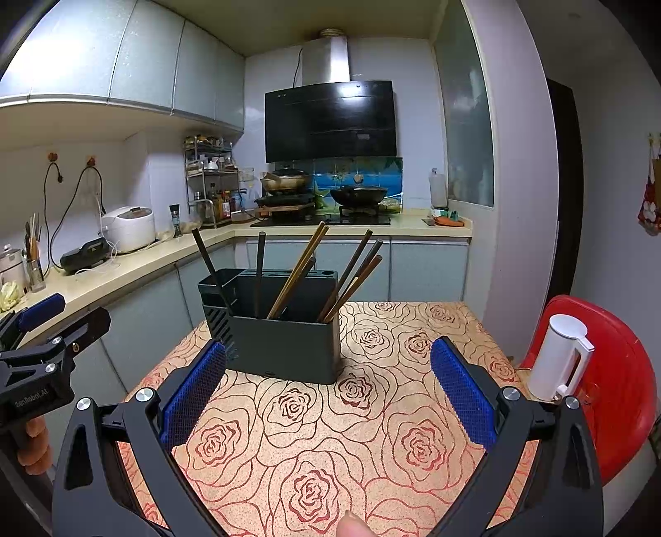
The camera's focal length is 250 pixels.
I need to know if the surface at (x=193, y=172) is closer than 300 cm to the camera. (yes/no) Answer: yes
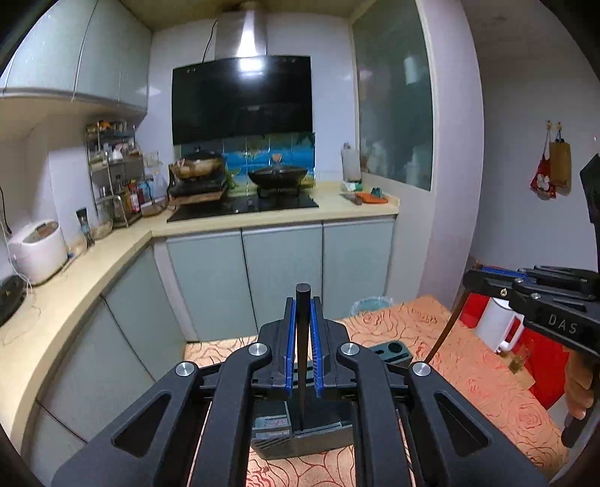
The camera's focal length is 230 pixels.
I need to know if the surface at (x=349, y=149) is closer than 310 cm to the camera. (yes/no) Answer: yes
